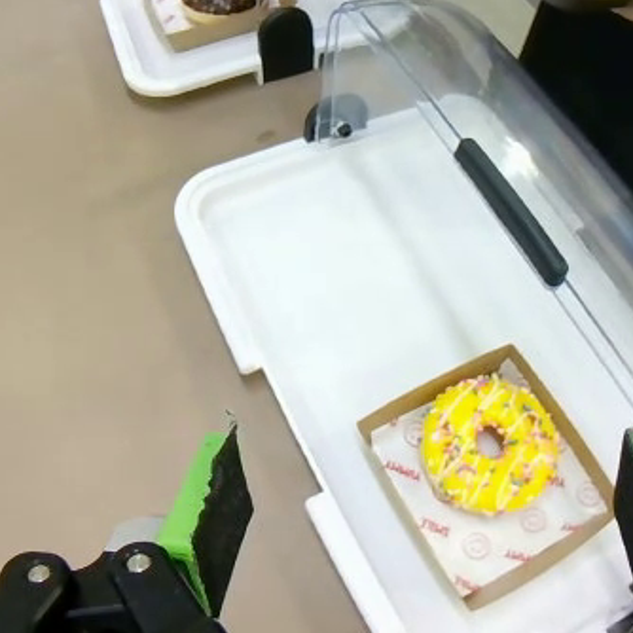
Prompt: Is the yellow donut lost if only the left half of the frame is kept?
[a] yes
[b] no
Response: a

Prompt: If every pixel's x were replaced by width minus x, which side would the yellow donut land on, left or right?
[a] right
[b] left
Response: b

